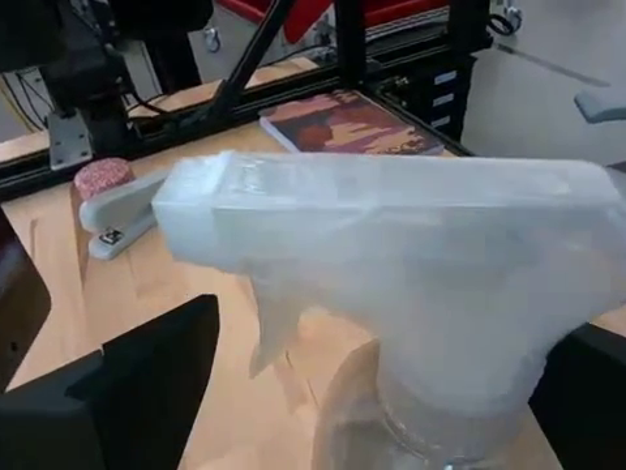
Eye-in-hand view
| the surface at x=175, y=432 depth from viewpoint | 0.083m |
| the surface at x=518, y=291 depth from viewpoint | 0.070m |
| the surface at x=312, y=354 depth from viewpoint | 0.347m |
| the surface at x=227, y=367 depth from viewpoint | 0.346m |
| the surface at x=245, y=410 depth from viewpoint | 0.316m |
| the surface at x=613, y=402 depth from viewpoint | 0.069m |
